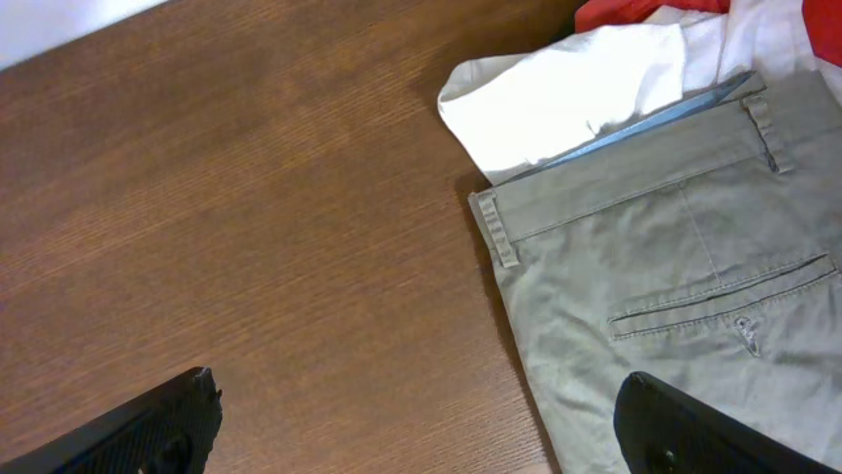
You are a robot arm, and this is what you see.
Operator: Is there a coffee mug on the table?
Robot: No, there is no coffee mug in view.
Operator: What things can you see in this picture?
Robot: I can see a brown wooden surface, grey-green trousers, white and red fabric, and two black gripper fingers.
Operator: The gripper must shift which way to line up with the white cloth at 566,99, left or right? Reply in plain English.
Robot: Right!
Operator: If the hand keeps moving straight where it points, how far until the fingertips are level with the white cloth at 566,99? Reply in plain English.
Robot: 0.208 meters more.
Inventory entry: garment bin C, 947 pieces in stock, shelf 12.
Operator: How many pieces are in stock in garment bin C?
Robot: 947 pieces
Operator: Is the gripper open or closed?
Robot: It is open.
